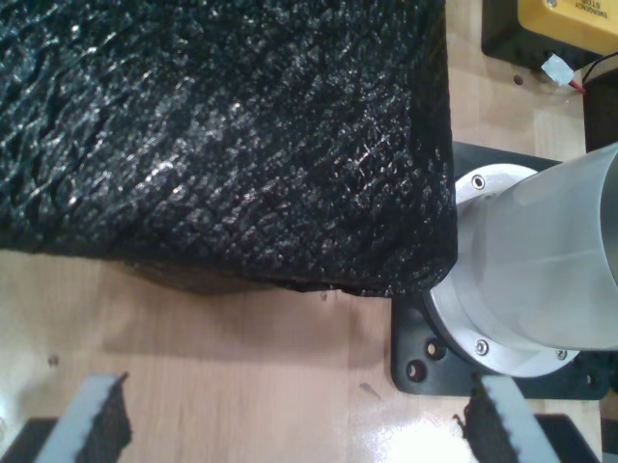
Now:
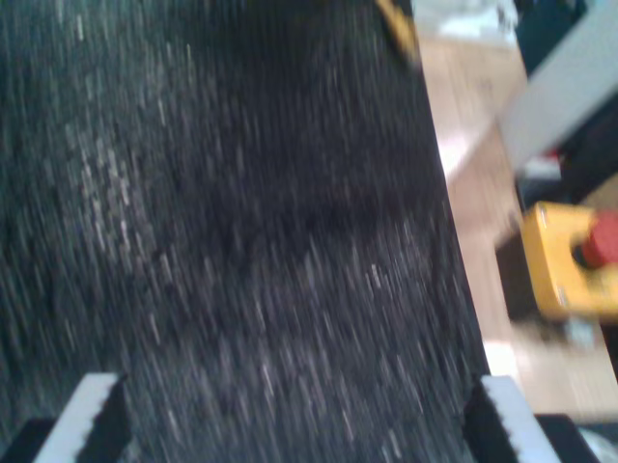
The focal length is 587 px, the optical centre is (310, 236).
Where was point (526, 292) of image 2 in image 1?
[509, 10]
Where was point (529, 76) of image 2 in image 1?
out of view
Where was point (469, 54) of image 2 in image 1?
out of view
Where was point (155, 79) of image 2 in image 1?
out of view
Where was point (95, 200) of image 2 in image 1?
out of view
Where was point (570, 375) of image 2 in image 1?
[535, 125]
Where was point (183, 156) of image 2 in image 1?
out of view
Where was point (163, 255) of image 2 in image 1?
out of view
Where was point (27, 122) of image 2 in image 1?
out of view
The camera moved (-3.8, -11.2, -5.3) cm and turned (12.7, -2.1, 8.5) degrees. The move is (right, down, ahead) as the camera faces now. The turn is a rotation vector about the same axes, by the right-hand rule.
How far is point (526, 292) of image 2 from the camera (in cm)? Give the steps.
In image 1: (509, 10)
Lens distortion: small
With the camera's turn undone = (509, 10) rotated by (-12.7, 2.1, -8.5) degrees = (495, 121)
Shift in y = 121 - 292 = -171 px
Pixels from centre = 121 - 236 = -115 px
Depth = (focal length * move down - pixels from centre * move ahead) / shift = (587 * (-11.2) - (-115) * (-5.3)) / (-171) = (-6574.4 - 609.5) / (-171) = -7183.9 / (-171) = 42.0 cm
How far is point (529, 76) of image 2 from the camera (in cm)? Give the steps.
In image 1: out of view, so can't triangulate
Depth ~ 57.0 cm
